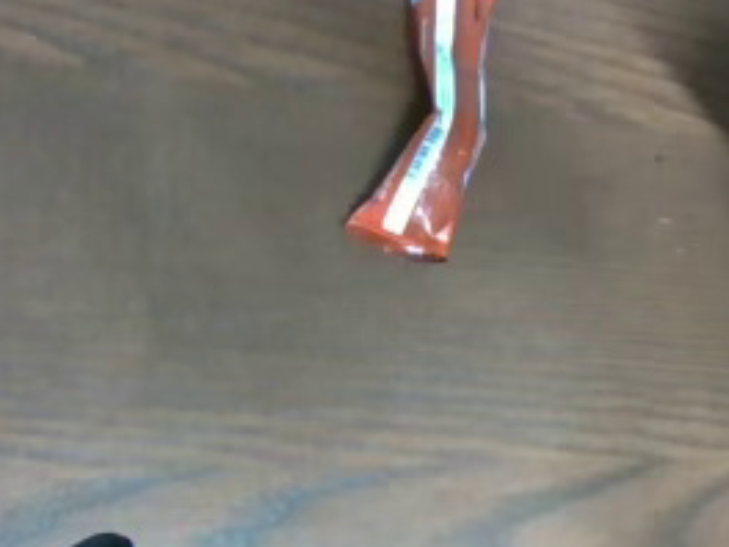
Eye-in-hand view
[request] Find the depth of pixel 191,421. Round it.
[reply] 0.43 m
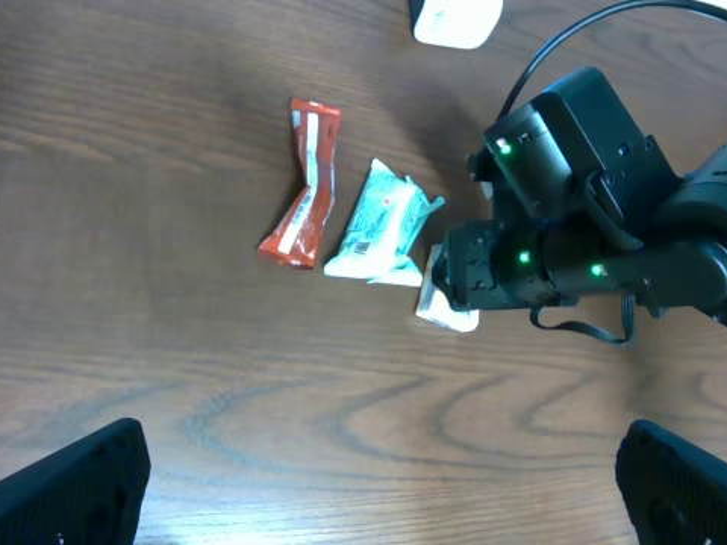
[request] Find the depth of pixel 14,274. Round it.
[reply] 0.38 m
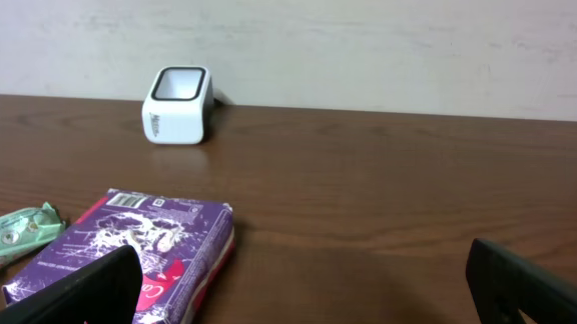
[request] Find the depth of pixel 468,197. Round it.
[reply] 0.38 m
